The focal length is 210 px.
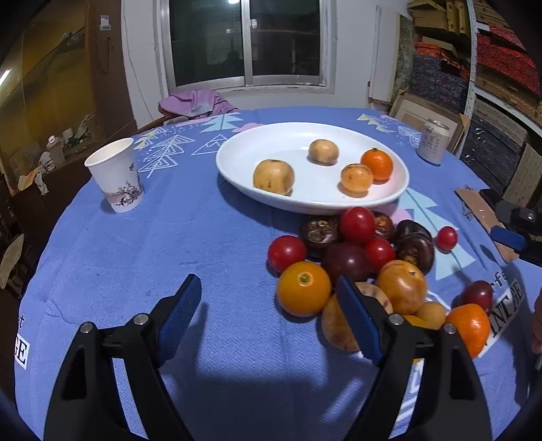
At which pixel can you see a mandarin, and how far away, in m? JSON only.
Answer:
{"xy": [377, 165], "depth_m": 0.227}

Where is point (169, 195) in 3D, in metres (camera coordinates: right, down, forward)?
(-0.130, -0.037, 0.252)

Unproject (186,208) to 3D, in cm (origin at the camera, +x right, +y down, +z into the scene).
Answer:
(-9.6, -1.8, 23.1)

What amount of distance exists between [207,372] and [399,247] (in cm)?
17.6

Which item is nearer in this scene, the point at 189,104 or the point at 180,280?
the point at 180,280

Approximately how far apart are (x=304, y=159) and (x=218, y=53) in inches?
52.64

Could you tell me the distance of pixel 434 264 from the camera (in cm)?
16.1

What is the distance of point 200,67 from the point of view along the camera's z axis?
3.533ft

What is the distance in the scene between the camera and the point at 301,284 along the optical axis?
0.401 ft

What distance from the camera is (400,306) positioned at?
11.1 cm

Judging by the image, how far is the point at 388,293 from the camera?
118mm

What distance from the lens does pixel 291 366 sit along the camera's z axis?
0.11m

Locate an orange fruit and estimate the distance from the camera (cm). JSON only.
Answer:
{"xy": [304, 288], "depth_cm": 12.1}

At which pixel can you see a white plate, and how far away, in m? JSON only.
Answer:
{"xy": [288, 142], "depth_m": 0.334}

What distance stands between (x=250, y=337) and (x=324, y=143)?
253 millimetres

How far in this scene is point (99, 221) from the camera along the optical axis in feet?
0.70

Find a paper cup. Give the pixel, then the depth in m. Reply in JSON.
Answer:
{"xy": [117, 176], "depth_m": 0.198}

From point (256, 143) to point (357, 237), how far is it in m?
0.23

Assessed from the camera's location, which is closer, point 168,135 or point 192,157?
point 192,157

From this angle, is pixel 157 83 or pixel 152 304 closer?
pixel 152 304

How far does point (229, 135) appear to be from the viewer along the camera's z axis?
15.83 inches
